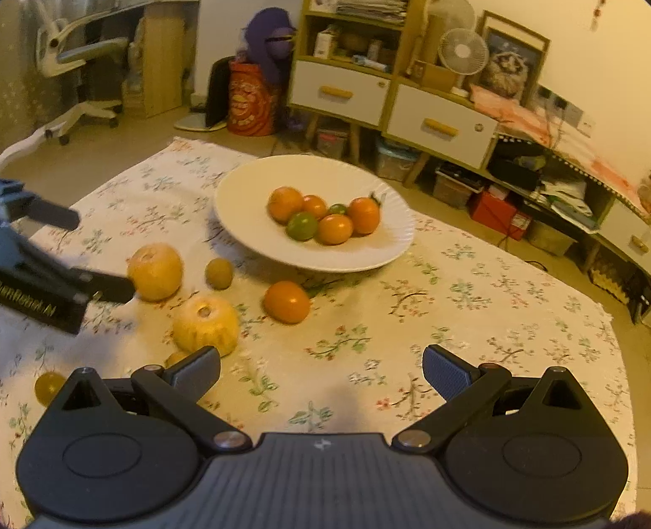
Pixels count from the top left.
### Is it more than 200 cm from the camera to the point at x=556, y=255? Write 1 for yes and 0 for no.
0

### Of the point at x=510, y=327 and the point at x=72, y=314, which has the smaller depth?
point at x=72, y=314

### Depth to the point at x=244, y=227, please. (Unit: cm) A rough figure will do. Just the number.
29

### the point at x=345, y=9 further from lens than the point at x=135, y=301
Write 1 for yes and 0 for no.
1

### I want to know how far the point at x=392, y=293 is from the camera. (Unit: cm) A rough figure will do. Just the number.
30

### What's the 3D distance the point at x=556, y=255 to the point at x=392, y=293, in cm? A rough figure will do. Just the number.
118

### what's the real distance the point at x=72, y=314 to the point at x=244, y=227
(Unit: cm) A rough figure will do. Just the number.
19

